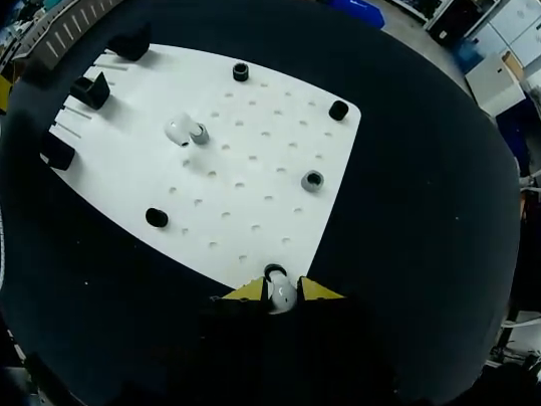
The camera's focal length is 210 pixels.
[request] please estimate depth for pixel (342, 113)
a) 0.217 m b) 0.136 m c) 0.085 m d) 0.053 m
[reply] b)
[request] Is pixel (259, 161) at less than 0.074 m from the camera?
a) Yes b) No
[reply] b)
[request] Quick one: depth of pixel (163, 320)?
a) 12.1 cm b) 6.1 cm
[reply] a)
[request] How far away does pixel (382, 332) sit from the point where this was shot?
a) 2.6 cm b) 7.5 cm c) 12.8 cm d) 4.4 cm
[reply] c)
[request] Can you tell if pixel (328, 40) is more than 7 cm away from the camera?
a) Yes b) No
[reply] a)
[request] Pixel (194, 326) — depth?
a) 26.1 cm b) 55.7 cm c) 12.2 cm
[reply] c)
